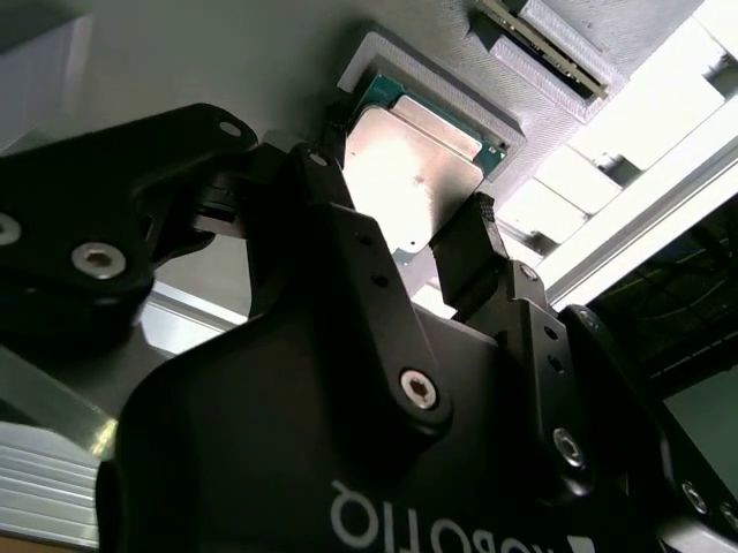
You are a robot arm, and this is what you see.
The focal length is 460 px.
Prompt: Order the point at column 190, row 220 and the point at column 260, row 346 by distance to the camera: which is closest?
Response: The point at column 260, row 346 is nearer.

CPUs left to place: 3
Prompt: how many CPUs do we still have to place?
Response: There are 3 CPUs left to place.

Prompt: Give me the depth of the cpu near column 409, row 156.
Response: 0.145 meters.

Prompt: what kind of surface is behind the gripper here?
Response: It's a smooth grey surface with grey holders on it, next to a bright white section.

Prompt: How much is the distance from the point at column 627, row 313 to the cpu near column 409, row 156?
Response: Roughly 1.470 meters in a straight line.

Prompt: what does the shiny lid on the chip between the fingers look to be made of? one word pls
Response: Metal

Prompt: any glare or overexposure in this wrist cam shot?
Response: Yes, the white area at the upper right is blown out and there's a bright reflection near the centre.

